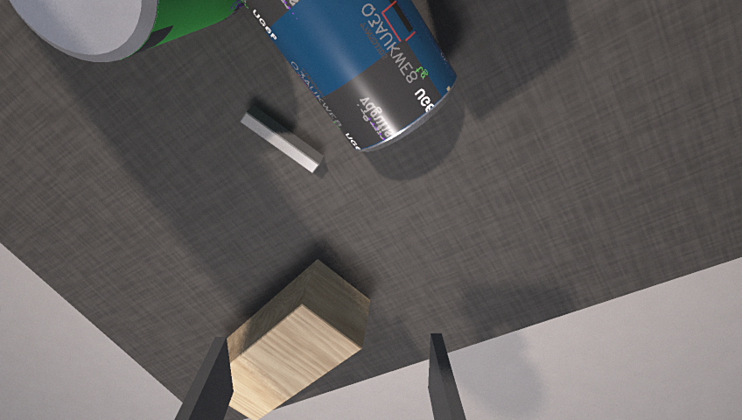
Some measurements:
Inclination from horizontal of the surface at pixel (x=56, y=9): 0 degrees
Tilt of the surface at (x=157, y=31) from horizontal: 90 degrees
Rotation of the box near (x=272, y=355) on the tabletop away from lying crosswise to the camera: 47 degrees
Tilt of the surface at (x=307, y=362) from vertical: 90 degrees
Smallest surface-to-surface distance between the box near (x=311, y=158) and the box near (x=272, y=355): 8.7cm
